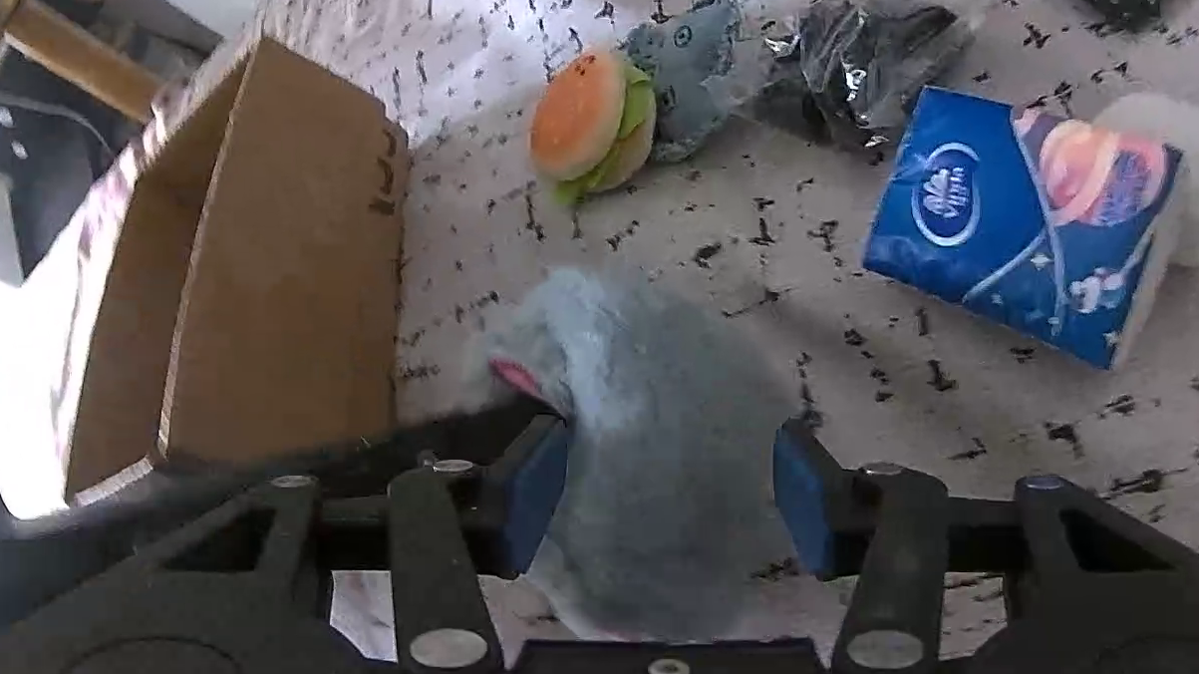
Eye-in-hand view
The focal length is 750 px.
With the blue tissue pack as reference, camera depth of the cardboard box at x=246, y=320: farther.
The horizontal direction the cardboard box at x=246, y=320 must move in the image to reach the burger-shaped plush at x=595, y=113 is right.
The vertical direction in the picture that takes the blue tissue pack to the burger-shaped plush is up.
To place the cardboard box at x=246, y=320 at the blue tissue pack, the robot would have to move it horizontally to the right in the image.
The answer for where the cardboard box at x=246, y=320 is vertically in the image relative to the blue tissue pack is down.
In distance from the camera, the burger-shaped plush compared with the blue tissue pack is farther.
